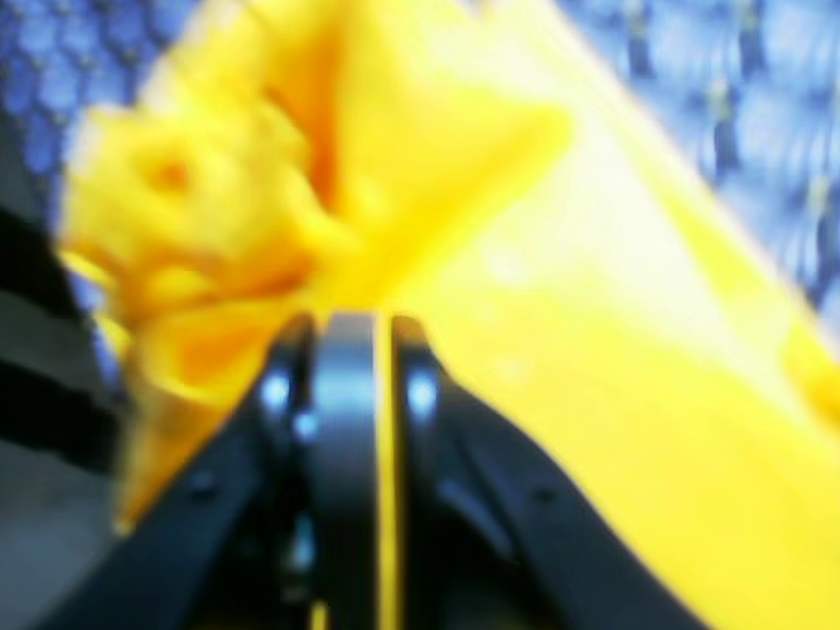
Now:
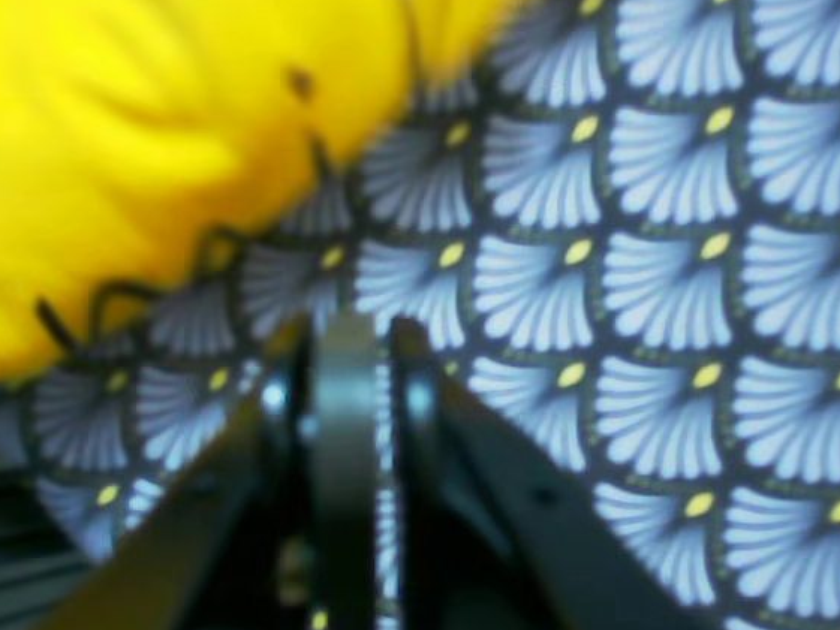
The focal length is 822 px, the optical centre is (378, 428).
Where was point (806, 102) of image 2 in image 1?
out of view
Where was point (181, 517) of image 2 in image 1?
on the gripper
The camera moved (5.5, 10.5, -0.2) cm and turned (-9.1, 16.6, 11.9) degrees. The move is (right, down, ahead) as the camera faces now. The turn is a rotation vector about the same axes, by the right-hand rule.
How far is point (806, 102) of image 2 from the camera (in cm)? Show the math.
Same point in image 1: out of view, so can't triangulate
Estimated depth: about 17.1 cm
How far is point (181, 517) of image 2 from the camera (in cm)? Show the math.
Same point in image 1: it moves with the camera, so can't triangulate
Estimated depth: about 8.1 cm
